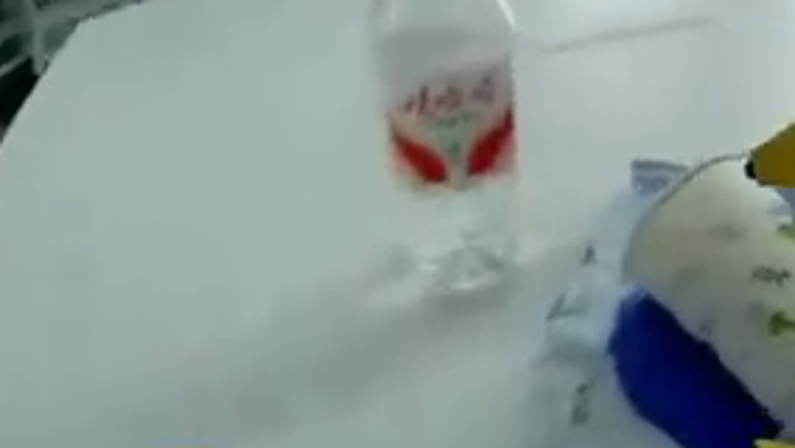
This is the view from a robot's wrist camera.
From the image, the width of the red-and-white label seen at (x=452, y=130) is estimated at 5 cm.
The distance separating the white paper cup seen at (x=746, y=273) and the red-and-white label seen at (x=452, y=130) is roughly 11 cm.
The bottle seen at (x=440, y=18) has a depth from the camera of 20 cm.
